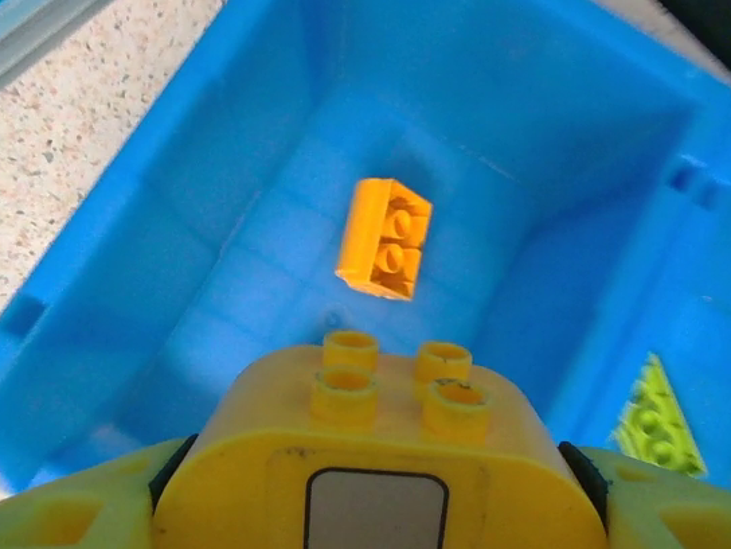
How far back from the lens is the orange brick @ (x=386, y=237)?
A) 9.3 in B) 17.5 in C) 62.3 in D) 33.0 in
A

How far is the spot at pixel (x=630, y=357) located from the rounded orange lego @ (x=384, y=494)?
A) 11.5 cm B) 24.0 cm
A

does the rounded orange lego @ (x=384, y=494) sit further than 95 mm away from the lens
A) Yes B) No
B

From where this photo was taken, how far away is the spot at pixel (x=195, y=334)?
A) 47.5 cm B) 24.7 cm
B

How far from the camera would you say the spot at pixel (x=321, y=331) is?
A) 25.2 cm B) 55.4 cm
A

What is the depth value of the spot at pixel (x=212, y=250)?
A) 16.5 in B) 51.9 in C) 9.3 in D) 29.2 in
C

